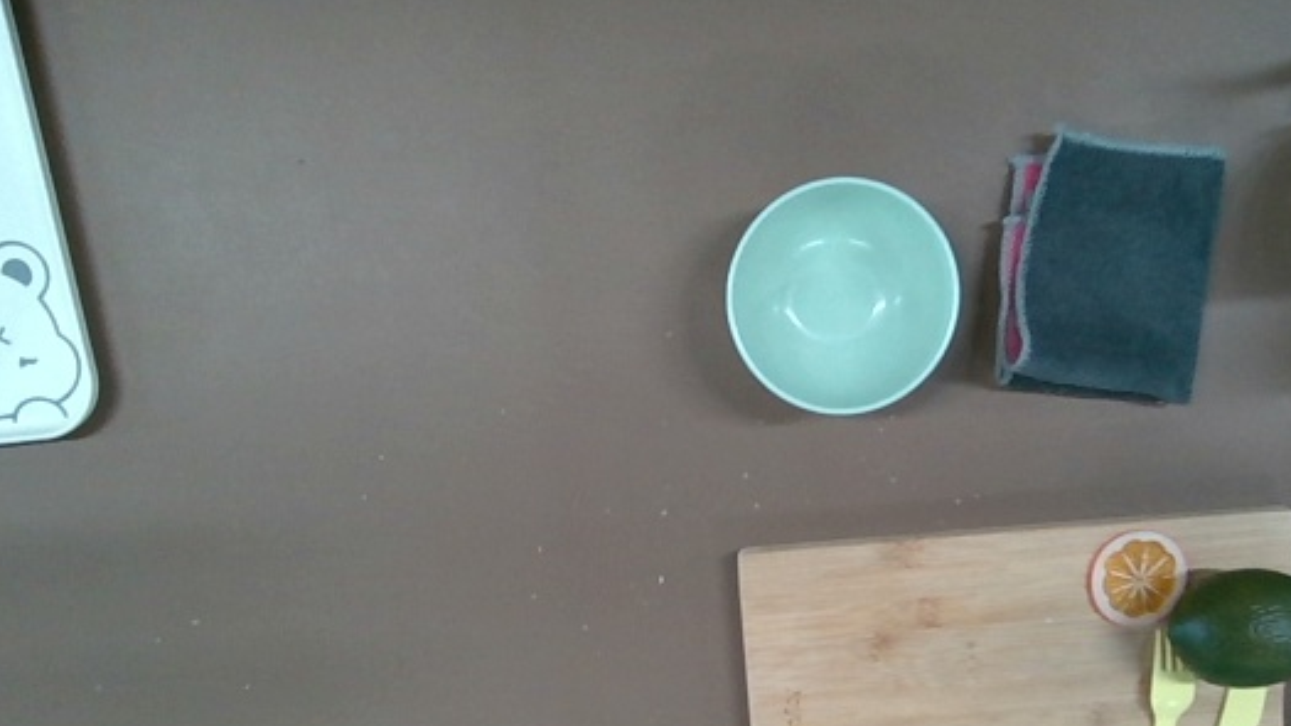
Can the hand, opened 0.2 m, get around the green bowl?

Yes.

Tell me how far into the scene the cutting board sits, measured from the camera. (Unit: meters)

~0.569 m.

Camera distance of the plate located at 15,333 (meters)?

~0.539 m.

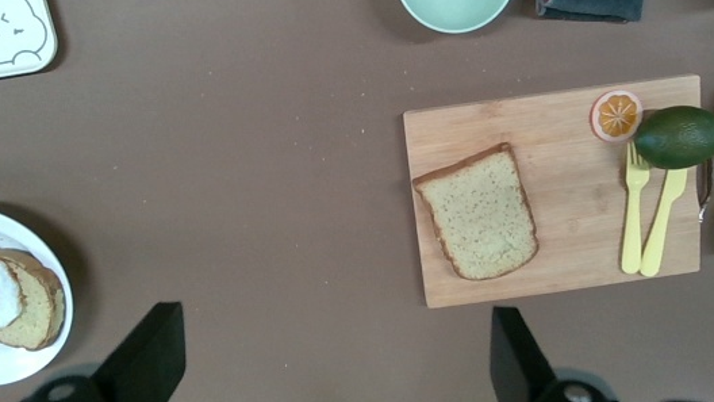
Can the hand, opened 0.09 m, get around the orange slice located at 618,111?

Yes.

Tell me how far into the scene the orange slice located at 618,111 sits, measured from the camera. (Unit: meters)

~0.571 m.

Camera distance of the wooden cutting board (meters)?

~0.591 m.

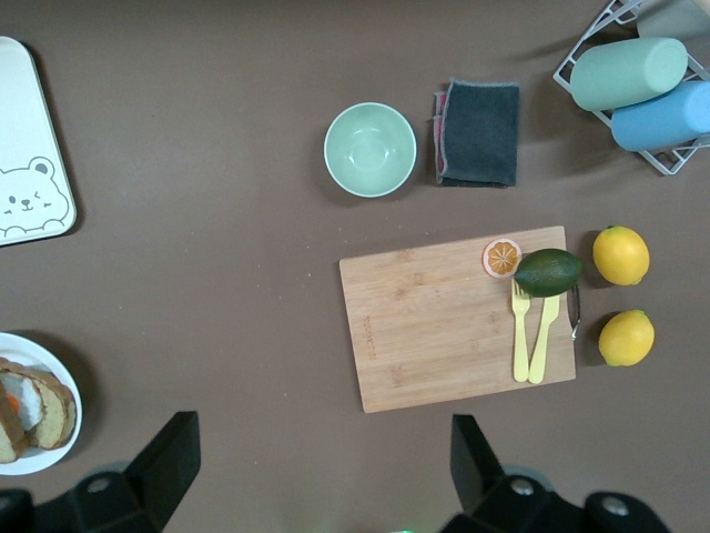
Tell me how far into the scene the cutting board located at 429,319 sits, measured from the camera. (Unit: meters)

~0.631 m.

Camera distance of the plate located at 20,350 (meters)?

~0.620 m.

